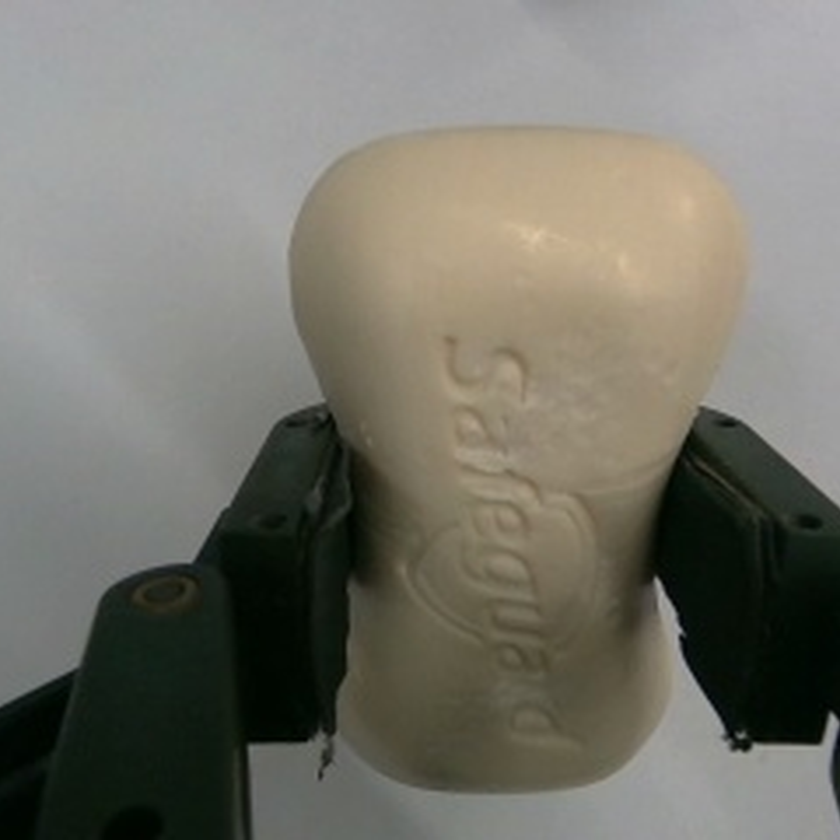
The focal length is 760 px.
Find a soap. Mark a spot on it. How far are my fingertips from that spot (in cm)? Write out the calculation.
Where the fingertips would meet: pixel (499, 463), depth ≈ 11.2 cm
Soap: pixel (519, 253), depth ≈ 7.5 cm
Ahead = object depth - fingertip depth = 7.5 - 11.2 = -3.7 cm
Right of the fingertips ≈ -0.1 cm
Down from the fingertips ≈ -2.3 cm
Distance = √(ahead² + right² + down²) = √((-3.7)² + (-0.1)² + (-2.3)²) = 4.4 cm
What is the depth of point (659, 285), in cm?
7.6
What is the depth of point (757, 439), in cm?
9.2
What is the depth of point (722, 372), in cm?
19.7
